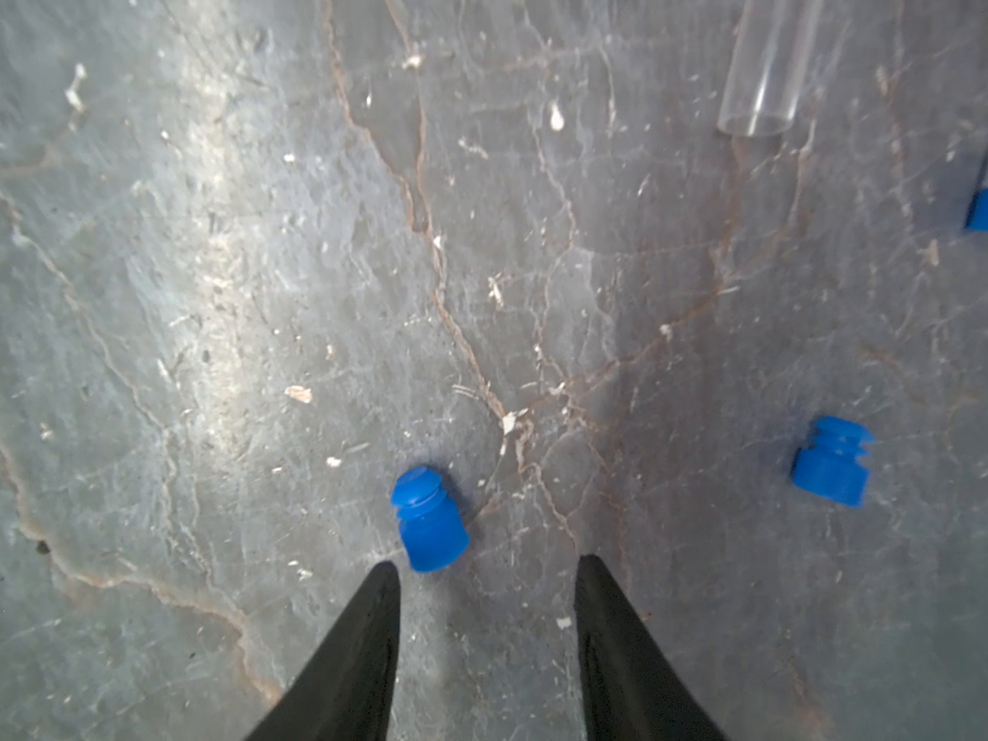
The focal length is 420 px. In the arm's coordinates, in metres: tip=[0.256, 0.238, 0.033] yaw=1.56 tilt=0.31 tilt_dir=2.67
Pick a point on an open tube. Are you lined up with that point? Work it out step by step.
Open tube: at (758, 83)
Where the gripper would land: (472, 534)
Gap right in the image ≈ 0.069 m
Gap up in the image ≈ 0.110 m
Image right, in the arm's axes = (cos(yaw), sin(yaw)) = (cos(1.56), sin(1.56)) = (0.011, 1.000)
Image up, in the arm's axes = (-sin(yaw), cos(yaw)) = (-1.000, 0.011)
Move = gap right * image right + gap up * image up = 0.069 * (0.011, 1.000) + 0.110 * (-1.000, 0.011) = (-0.109, 0.070) m
Goal = tip + move = (0.256, 0.238) + (-0.109, 0.070) = (0.147, 0.308) m
Length of the move = sqrt((-0.109)^2 + 0.070^2) = 0.130 m
Lined up (within 0.02 m)? 0.130 >= 0.02, so no
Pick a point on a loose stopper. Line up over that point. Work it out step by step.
Loose stopper: at (430, 519)
Where the gripper would land: (472, 534)
Gap right in the image ≈ -0.012 m
Gap up in the image ≈ 0.009 m
Image right, in the arm's axes = (cos(yaw), sin(yaw)) = (cos(1.56), sin(1.56)) = (0.011, 1.000)
Image up, in the arm's axes = (-sin(yaw), cos(yaw)) = (-1.000, 0.011)
Move = gap right * image right + gap up * image up = -0.012 * (0.011, 1.000) + 0.009 * (-1.000, 0.011) = (-0.009, -0.012) m
Goal = tip + move = (0.256, 0.238) + (-0.009, -0.012) = (0.247, 0.226) m
Length of the move = sqrt((-0.009)^2 + (-0.012)^2) = 0.015 m
Lined up before moving (within 0.02 m)? 0.015 < 0.02, so yes
